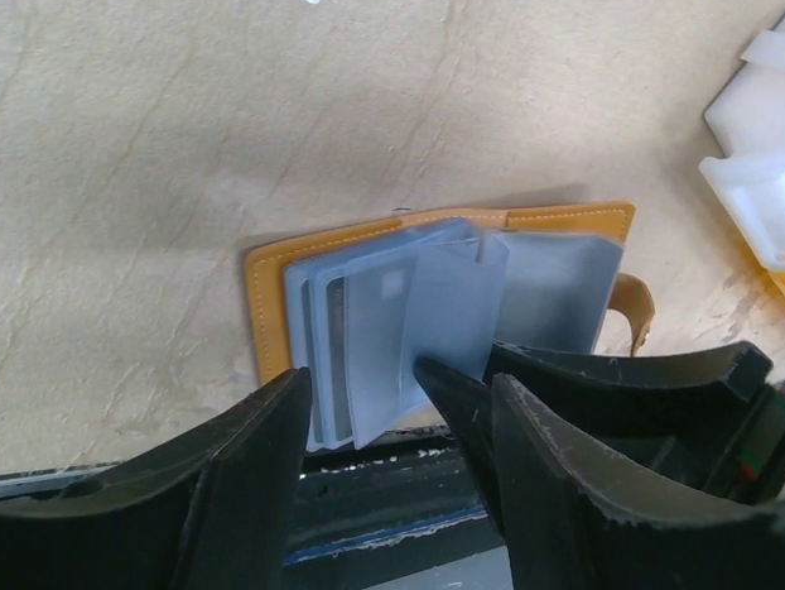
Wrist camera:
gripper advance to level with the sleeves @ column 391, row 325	2.0 inches
